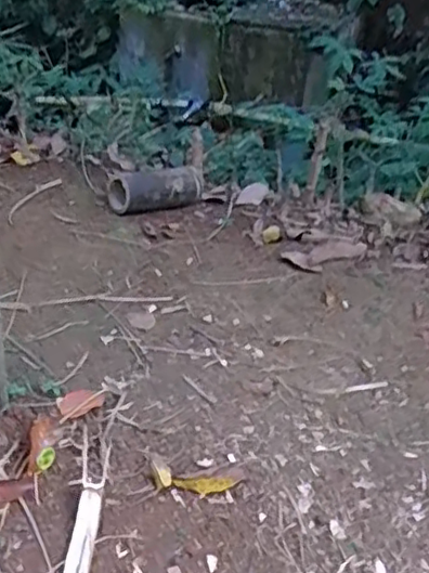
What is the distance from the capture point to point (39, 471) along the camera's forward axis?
1018 mm

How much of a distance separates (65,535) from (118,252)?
87.1cm

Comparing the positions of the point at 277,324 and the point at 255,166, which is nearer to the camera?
the point at 277,324

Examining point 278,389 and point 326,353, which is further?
point 326,353

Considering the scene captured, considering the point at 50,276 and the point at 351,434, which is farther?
the point at 50,276

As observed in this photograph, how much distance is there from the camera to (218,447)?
1.130 meters

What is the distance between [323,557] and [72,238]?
3.379ft

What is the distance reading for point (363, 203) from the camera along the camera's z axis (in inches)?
81.26

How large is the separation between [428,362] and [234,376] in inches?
15.81

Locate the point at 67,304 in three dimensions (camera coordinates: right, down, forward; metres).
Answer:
(-0.310, 0.039, 1.455)

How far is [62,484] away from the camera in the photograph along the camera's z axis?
1015mm

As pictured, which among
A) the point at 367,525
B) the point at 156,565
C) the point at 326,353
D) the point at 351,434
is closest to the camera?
the point at 156,565

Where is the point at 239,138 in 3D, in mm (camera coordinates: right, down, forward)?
(93, -564, 2792)

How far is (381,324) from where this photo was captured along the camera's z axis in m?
1.531

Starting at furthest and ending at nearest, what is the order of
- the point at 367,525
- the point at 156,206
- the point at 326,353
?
the point at 156,206 > the point at 326,353 > the point at 367,525

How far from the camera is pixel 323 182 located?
2.905 m

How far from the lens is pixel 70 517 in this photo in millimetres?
964

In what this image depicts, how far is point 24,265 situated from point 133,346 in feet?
1.295

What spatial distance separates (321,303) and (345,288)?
11.1cm

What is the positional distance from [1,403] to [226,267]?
73.2 centimetres

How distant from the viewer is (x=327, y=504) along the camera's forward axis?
1.056 metres

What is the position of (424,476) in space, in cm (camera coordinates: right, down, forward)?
(34.1, 30.9, 113.1)

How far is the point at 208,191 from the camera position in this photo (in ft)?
6.887
